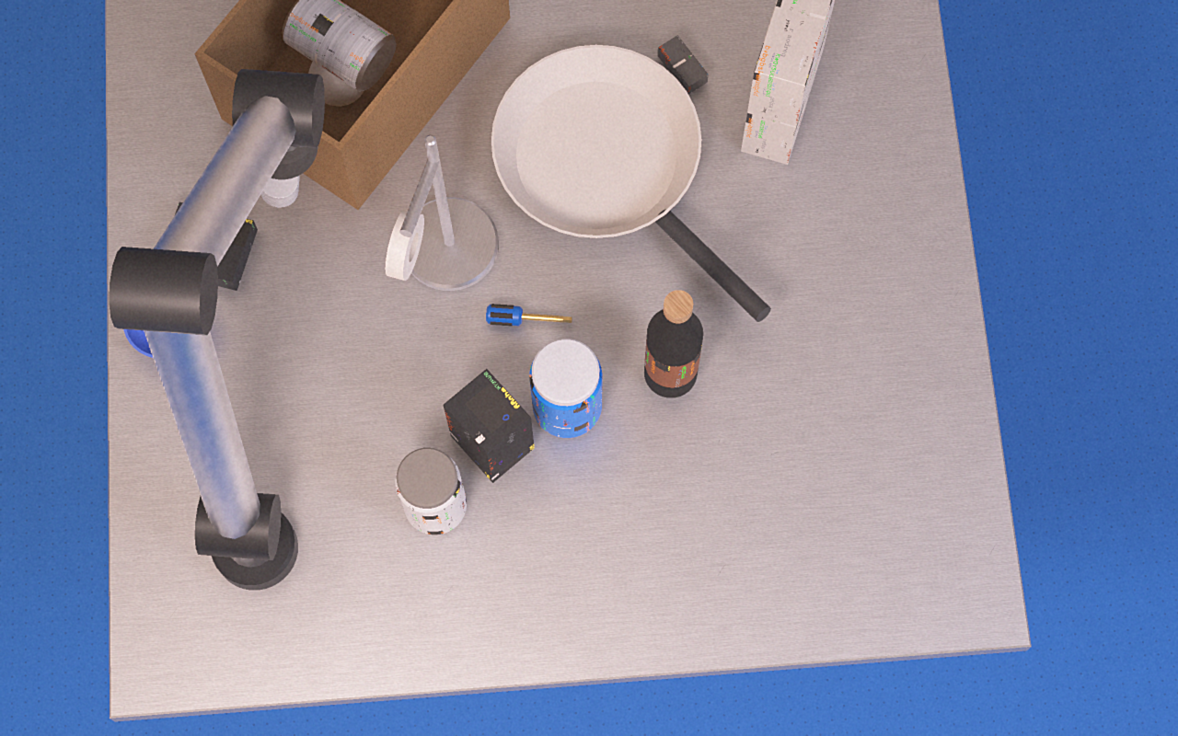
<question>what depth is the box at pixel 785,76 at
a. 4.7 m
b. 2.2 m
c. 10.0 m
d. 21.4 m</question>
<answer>b</answer>
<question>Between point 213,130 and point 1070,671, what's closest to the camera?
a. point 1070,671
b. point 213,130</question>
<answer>b</answer>
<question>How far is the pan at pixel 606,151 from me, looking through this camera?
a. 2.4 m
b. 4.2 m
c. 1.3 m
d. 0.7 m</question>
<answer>a</answer>
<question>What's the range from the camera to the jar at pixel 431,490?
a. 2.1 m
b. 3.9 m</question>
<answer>a</answer>
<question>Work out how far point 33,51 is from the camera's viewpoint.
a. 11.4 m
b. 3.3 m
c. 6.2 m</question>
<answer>b</answer>
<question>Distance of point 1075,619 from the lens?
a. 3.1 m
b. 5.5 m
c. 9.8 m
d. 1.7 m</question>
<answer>a</answer>
